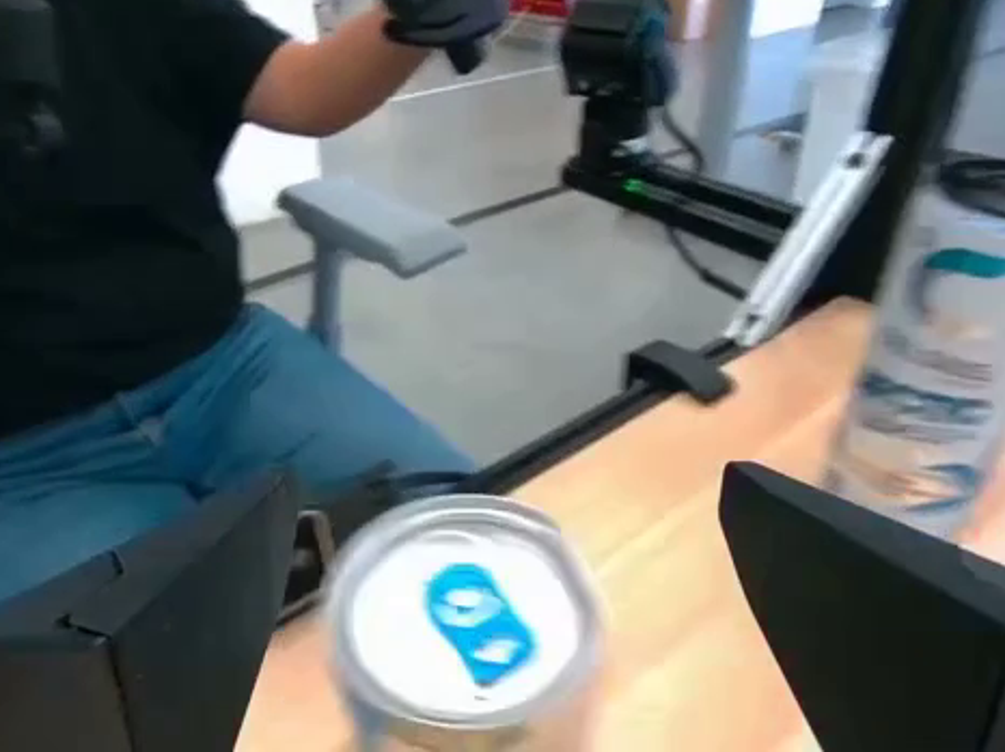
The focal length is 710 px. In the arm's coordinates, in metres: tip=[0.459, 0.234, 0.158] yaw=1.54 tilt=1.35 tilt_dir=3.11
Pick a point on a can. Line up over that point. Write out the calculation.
Can: pixel (460, 613)
Going straight down, the gripper lands at: (510, 624)
Error right in the image ≈ -0.009 m
Error up in the image ≈ 0.003 m
Image right, in the arm's axes = (cos(yaw), sin(yaw)) = (cos(1.54), sin(1.54)) = (0.031, 1.000)
Image up, in the arm's axes = (-sin(yaw), cos(yaw)) = (-1.000, 0.031)
Move = error right * image right + error up * image up = -0.009 * (0.031, 1.000) + 0.003 * (-1.000, 0.031) = (-0.003, -0.009) m
Goal = tip + move = (0.459, 0.234) + (-0.003, -0.009) = (0.456, 0.225) m
Length of the move = sqrt((-0.003)^2 + (-0.009)^2) = 0.009 m
Lined up before the move (within 0.02 m)? 0.009 < 0.02, so yes
